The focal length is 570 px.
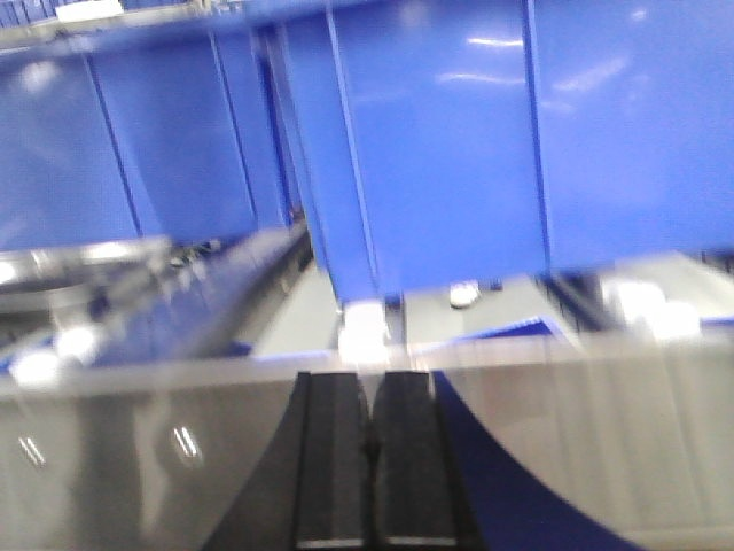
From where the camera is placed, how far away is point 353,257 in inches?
13.04

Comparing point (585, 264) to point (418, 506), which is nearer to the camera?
point (418, 506)

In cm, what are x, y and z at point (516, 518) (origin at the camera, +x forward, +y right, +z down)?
(7.0, 1.8, 3.2)

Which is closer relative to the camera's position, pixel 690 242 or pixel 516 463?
pixel 516 463

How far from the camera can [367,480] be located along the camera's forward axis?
82mm

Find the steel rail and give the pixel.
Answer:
[552, 437]

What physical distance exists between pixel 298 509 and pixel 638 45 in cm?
29.6

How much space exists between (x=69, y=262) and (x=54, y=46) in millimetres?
187

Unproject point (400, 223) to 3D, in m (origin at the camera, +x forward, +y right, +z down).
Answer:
(0.323, 0.020, -0.019)

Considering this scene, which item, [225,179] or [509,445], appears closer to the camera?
[509,445]

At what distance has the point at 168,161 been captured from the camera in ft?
1.623

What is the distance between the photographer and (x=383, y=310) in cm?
35.6

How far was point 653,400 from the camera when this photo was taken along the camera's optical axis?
0.764 feet

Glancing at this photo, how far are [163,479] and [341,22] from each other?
0.228 metres

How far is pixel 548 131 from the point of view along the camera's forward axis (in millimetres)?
305

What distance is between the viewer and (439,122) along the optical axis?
0.306m

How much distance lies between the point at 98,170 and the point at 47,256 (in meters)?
0.097

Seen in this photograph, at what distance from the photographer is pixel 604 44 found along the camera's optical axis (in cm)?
29.2
